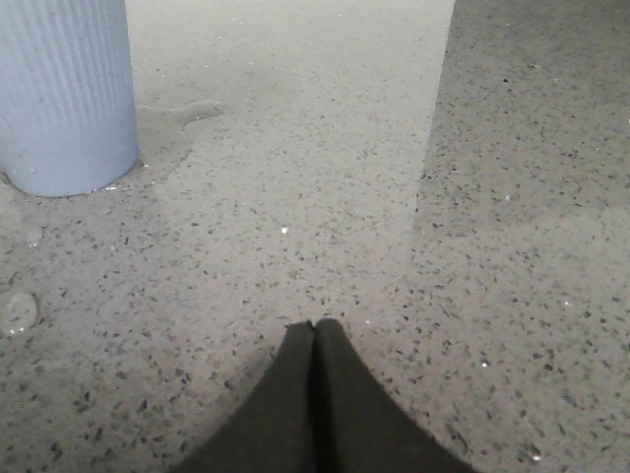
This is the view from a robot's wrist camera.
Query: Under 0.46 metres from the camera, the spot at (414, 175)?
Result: Yes
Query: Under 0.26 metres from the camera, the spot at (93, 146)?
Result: Yes
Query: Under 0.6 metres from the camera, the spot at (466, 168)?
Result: Yes
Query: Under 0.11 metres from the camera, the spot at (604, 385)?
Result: No
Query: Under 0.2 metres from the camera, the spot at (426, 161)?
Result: No
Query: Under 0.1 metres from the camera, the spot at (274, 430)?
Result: Yes
